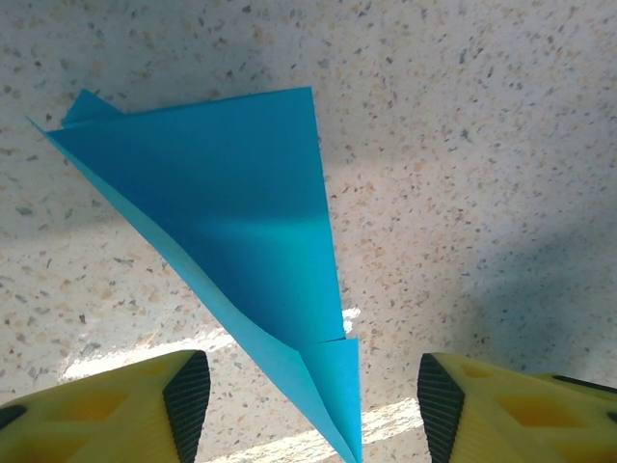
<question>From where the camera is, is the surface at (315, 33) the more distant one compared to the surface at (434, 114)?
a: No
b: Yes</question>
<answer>a: No</answer>
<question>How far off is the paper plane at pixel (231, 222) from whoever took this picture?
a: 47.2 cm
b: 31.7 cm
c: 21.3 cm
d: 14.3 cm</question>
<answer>d: 14.3 cm</answer>
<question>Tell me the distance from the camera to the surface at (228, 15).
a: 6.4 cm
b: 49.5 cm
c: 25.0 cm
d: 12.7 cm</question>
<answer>d: 12.7 cm</answer>
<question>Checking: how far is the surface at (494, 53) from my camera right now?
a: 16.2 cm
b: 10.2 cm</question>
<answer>a: 16.2 cm</answer>
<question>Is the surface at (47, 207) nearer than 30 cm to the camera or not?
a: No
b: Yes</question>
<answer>b: Yes</answer>
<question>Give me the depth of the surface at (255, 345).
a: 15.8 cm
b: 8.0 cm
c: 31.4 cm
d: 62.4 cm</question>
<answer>a: 15.8 cm</answer>
